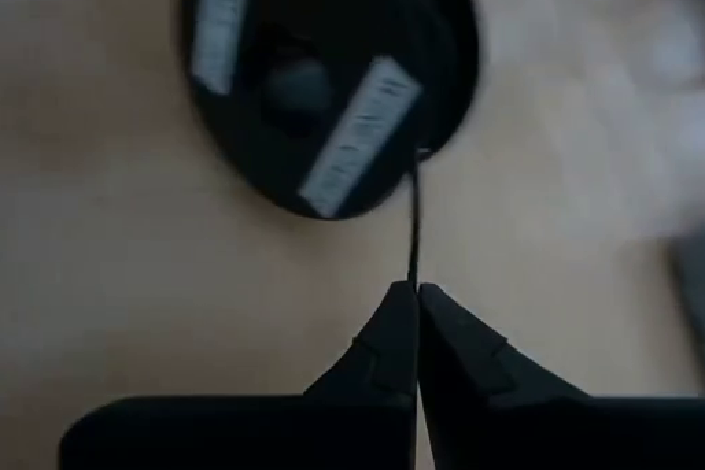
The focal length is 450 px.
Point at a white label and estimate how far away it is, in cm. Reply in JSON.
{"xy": [388, 91], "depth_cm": 10.3}
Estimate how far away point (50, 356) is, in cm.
9.9
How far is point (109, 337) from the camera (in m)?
0.106
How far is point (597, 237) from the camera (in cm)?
19.8
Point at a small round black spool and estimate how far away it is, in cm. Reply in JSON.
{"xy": [288, 45], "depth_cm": 10.7}
